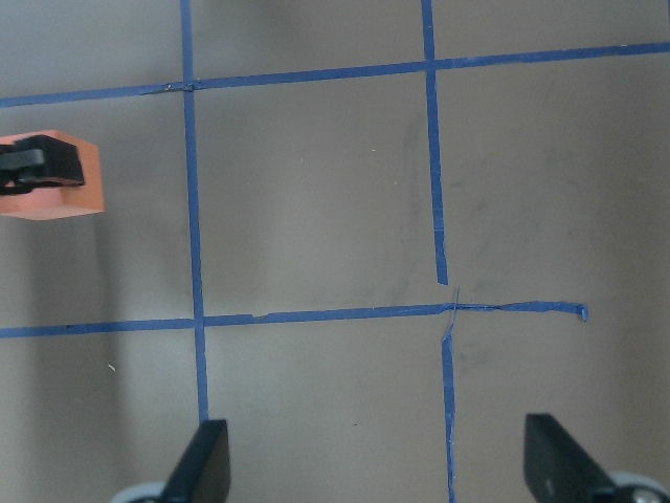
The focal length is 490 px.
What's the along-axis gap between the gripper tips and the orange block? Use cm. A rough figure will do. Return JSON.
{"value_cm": 18}
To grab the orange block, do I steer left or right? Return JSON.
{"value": "left"}
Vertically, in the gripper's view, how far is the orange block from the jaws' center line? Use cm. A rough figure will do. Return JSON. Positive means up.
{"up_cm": 7}
